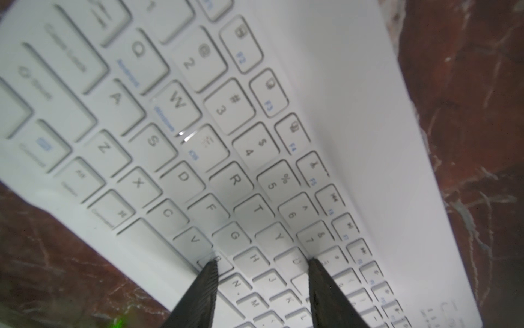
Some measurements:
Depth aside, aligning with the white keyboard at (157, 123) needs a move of 1.5 inches to the left and 2.7 inches up.
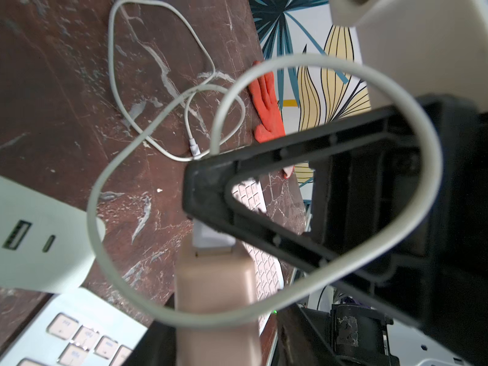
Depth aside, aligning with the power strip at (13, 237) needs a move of 3.9 inches to the left and 1.0 inches up.
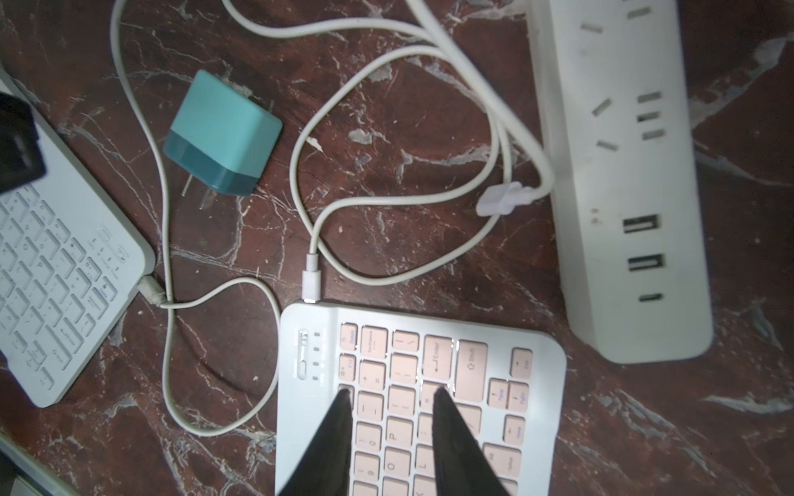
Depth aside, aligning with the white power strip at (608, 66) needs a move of 3.2 inches to the right and 3.8 inches up.
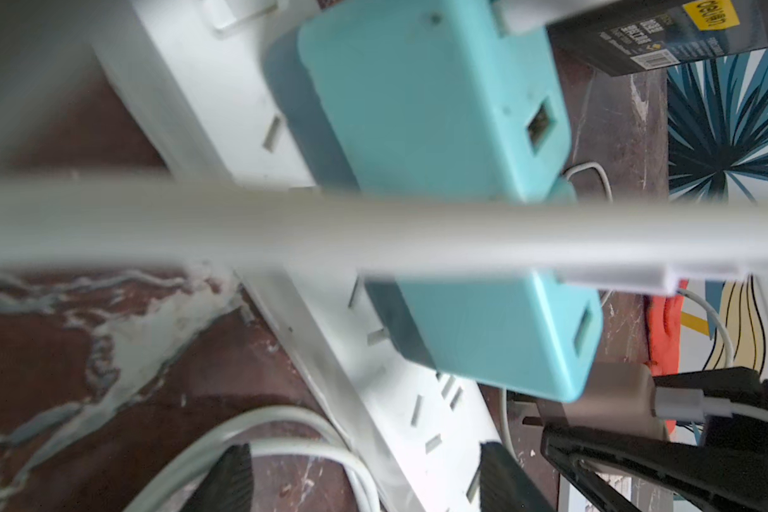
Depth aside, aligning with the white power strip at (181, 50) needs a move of 1.3 inches to the left and 3.1 inches up.
